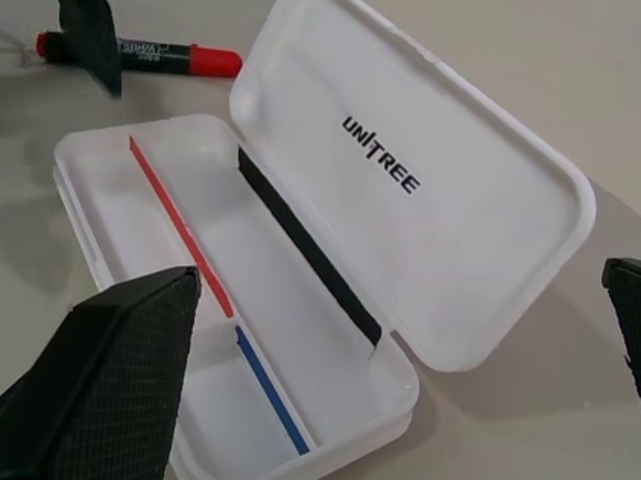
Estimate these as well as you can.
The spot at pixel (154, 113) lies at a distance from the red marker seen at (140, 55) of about 4.5 cm.
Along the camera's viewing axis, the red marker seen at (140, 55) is 39.0 cm out.
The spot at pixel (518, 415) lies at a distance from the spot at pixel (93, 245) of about 19.0 cm.
